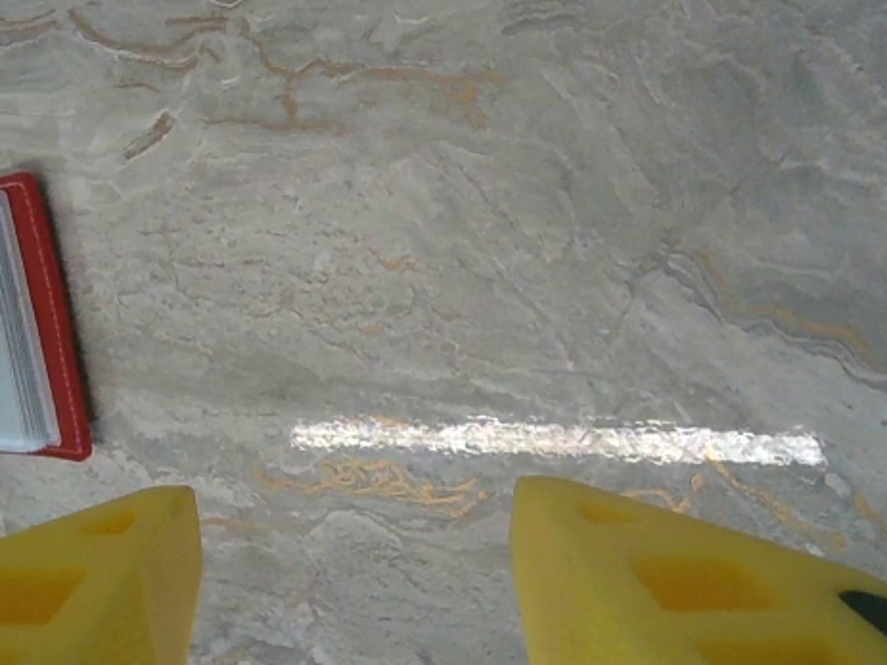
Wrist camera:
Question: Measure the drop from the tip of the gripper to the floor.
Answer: 109 millimeters.

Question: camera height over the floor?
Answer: 184 millimeters.

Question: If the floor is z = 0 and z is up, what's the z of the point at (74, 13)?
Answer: 0 millimeters.

